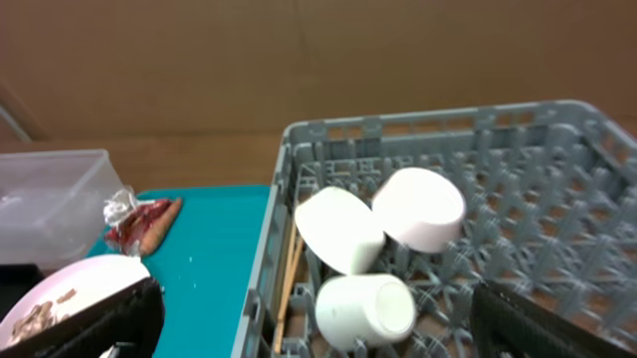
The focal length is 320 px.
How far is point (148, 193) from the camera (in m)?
0.617
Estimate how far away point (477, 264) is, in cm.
42.0
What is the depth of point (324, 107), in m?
0.719
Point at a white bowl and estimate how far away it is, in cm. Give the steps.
Pixel: (339, 229)
Endpoints: (311, 197), (372, 263)
Size in pixels = √((372 - 311)² + (263 - 197)²) = 90 px
Actual size ≈ 10.4 cm
Distance from the camera = focal length × actual size / size in pixels = 320 × 10.4 / 90 = 37.0 cm
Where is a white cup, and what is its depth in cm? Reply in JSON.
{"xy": [365, 307], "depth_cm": 28.2}
